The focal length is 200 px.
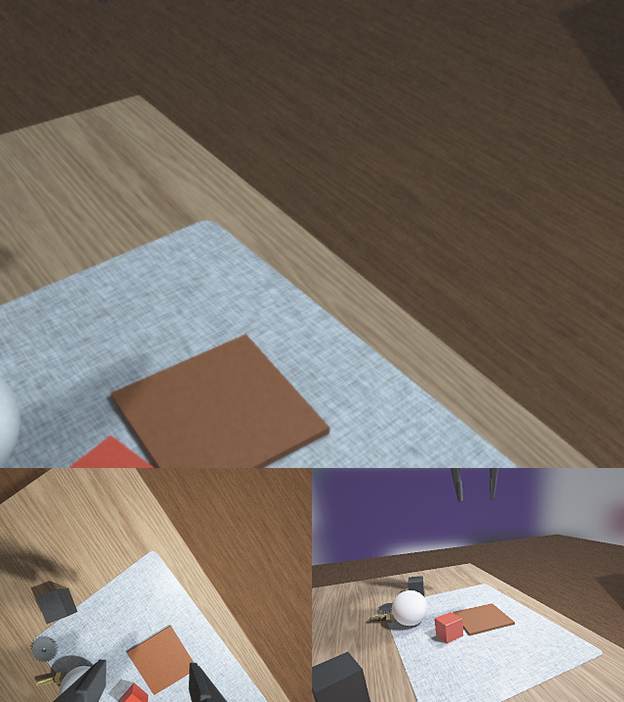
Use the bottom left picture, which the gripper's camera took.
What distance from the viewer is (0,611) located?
377 millimetres

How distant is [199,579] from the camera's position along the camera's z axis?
0.38 metres

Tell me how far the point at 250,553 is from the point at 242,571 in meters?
0.12

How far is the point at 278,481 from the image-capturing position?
1.18 meters

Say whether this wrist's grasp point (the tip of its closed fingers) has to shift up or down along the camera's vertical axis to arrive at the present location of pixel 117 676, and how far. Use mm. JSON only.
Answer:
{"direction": "down", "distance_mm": 110}

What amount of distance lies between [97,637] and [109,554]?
0.16 metres

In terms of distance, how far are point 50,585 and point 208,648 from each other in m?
0.33

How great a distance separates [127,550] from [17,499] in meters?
0.23

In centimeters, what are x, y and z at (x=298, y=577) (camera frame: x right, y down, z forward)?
(87.1, -4.9, 120.3)

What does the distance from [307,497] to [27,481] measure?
1676mm

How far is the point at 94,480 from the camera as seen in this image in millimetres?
367

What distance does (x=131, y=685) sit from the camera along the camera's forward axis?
382mm

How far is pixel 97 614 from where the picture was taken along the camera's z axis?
377 mm

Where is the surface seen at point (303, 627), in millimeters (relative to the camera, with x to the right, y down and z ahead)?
(911, 260, 1217)

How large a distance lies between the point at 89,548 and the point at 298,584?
130.1cm

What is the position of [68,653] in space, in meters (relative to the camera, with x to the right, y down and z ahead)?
(-0.168, 0.132, 0.380)

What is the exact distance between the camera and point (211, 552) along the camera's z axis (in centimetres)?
119.4

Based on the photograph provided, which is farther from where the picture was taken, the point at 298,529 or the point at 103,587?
the point at 298,529

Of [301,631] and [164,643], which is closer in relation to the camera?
[164,643]

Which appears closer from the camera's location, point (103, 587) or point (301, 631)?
point (103, 587)

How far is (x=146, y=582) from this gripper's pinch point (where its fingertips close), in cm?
24.1

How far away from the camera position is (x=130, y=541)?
37.2cm

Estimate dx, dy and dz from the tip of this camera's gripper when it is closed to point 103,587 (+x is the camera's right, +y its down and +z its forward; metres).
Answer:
(-0.094, -0.061, 0.230)

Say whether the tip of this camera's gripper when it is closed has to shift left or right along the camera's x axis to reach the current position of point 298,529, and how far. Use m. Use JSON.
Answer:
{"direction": "right", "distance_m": 0.863}

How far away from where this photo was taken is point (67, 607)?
344mm
